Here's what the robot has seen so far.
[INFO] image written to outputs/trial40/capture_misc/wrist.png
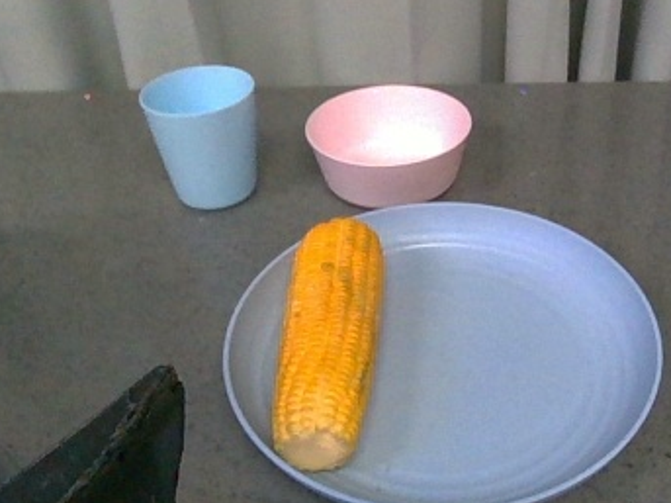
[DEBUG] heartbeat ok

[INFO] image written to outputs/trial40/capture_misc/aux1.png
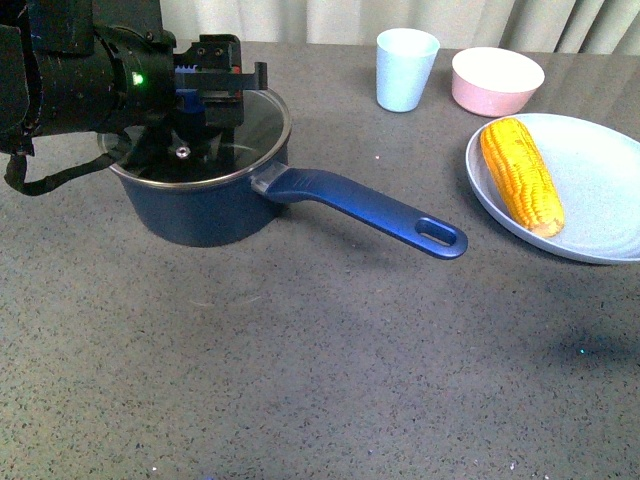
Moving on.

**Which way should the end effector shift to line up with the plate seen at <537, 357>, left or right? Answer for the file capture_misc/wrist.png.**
right

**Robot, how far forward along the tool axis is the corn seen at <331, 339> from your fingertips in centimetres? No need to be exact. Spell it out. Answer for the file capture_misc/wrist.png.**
twenty-two centimetres

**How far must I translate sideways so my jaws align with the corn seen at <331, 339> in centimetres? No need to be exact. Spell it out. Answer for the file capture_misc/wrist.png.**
six centimetres to the left

